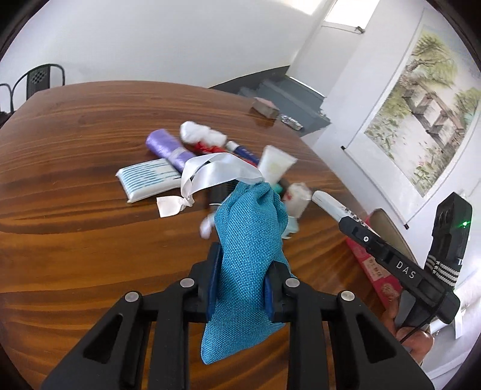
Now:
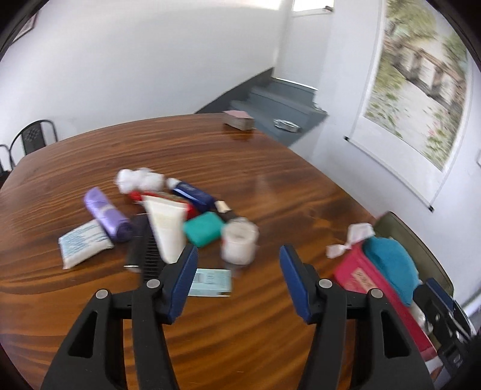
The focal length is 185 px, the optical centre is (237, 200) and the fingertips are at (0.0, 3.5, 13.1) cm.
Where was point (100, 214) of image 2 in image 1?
[174, 154]
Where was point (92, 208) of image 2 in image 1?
[158, 147]
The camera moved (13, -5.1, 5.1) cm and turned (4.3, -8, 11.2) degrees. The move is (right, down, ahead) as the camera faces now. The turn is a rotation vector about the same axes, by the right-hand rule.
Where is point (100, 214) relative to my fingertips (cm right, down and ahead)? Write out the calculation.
Match in image 1: (174, 154)
Lens distortion: too large to triangulate
Depth by eye ≈ 20.6 cm
Right of the camera ≈ -19.0 cm
Down from the camera ≈ 2.0 cm
From the fingertips = (right, down, depth) − fingertips = (-19.0, 2.0, 20.6) − (0.0, 3.5, 13.1) = (-19.0, -1.5, 7.5) cm
Between the fingers? no
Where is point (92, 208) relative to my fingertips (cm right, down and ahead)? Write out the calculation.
Match in image 1: (158, 147)
Lens distortion: too large to triangulate
Depth by eye ≈ 21.4 cm
Right of the camera ≈ -21.7 cm
Down from the camera ≈ 1.2 cm
From the fingertips = (right, down, depth) − fingertips = (-21.7, 1.2, 21.4) − (0.0, 3.5, 13.1) = (-21.7, -2.3, 8.3) cm
Between the fingers? no
